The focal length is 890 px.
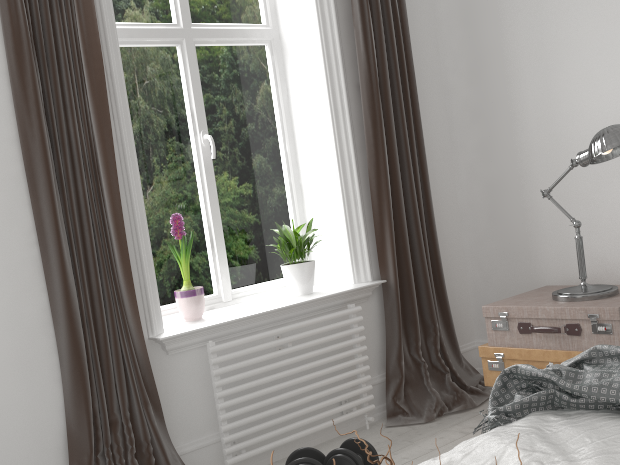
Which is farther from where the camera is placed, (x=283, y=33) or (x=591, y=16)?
(x=283, y=33)

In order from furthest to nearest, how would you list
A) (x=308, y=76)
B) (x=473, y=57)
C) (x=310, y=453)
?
(x=473, y=57)
(x=308, y=76)
(x=310, y=453)

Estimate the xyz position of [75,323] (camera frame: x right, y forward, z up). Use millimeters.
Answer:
(-860, 3208, -334)

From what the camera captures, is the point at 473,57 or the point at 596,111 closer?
the point at 596,111

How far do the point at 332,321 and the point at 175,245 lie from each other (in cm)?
82

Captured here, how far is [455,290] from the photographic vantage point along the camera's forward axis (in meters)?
4.81

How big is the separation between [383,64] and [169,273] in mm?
1443

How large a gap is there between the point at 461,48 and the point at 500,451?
119 inches

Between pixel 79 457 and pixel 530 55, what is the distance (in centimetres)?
283

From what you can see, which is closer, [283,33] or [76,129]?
[76,129]

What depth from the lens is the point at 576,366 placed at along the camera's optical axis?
8.28ft

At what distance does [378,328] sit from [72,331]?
67.2 inches

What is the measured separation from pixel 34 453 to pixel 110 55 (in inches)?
60.7

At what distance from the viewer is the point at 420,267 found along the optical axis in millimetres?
4443

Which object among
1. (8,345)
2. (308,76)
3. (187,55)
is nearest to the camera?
(8,345)

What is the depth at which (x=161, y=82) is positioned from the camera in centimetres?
405

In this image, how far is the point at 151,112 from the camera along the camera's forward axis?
401 cm

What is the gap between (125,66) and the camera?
3931 mm

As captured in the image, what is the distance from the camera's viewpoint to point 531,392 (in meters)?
2.39

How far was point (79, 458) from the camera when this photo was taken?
3.22m

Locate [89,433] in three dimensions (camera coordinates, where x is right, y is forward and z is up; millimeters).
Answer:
(-814, 3215, -742)

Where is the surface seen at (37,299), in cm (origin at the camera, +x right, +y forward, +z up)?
(-100, 321, -25)

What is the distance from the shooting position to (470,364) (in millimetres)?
4725
